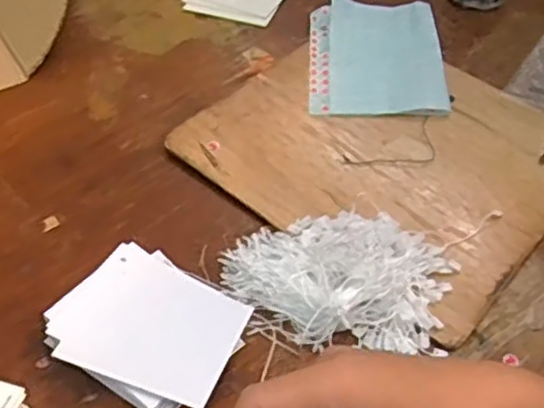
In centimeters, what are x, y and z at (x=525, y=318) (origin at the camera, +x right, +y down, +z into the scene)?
(17.4, 8.0, 44.9)

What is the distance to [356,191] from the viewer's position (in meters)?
0.51

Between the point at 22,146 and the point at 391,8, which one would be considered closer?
the point at 22,146

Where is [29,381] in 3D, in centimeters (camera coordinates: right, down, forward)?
(-14.5, 10.7, 43.8)

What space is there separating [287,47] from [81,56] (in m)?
0.19

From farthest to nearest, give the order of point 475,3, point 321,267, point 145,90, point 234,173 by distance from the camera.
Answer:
point 475,3 > point 145,90 > point 234,173 > point 321,267

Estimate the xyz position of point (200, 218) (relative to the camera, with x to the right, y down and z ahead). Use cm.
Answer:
(-5.2, 1.0, 51.0)

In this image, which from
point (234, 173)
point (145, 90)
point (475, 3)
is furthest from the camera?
point (475, 3)

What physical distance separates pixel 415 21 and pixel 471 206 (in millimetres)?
235

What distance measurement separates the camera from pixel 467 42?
634mm

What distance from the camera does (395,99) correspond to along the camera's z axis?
22.71 inches

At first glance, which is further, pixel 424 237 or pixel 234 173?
pixel 234 173

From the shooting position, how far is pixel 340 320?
43.5cm

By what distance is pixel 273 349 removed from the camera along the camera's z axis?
1.454ft

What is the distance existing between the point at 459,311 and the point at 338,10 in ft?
1.13

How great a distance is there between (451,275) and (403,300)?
48 millimetres

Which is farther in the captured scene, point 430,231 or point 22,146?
point 22,146

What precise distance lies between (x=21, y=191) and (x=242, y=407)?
31.7cm

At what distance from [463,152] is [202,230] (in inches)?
8.67

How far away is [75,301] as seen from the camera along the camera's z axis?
449 mm

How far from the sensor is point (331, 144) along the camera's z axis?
548mm

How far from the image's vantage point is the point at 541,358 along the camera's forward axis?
428 millimetres

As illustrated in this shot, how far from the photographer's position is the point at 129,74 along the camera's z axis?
62.3cm
